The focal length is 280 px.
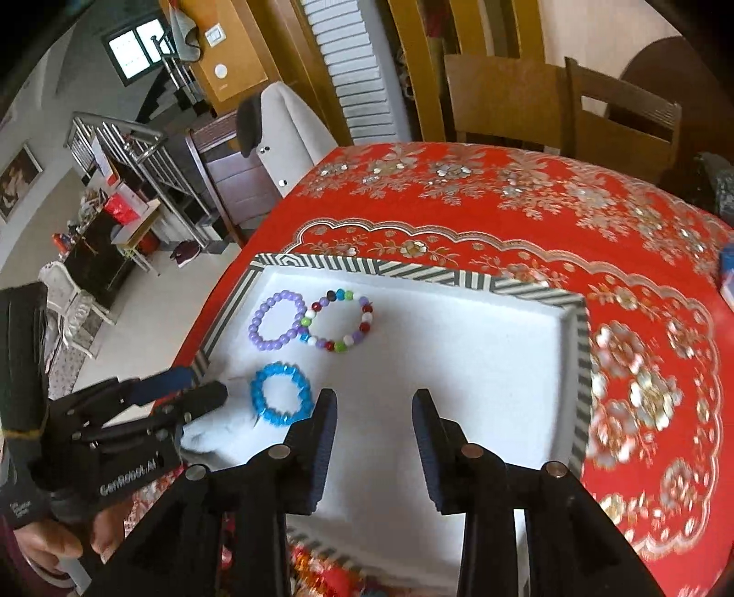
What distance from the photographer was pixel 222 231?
186.8cm

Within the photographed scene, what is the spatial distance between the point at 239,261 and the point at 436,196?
0.937ft

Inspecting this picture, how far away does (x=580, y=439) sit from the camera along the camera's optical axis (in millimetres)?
134

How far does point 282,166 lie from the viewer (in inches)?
27.59

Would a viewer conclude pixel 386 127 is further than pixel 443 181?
Yes

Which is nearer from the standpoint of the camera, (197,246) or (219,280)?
(219,280)

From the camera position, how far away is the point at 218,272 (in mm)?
1677

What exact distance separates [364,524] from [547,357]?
19.0 cm

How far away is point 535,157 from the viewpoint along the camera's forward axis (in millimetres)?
343

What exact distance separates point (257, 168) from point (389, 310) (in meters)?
0.756

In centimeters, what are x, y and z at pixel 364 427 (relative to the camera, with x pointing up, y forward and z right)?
(-7.7, 20.7, -0.4)

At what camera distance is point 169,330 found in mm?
1528

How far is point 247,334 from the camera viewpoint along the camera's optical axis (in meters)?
0.284

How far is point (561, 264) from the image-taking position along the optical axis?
0.237m

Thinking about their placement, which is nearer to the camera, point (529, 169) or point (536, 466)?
point (536, 466)

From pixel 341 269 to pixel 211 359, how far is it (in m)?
0.163

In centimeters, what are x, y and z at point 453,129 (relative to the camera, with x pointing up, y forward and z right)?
(65.9, 75.7, 27.9)
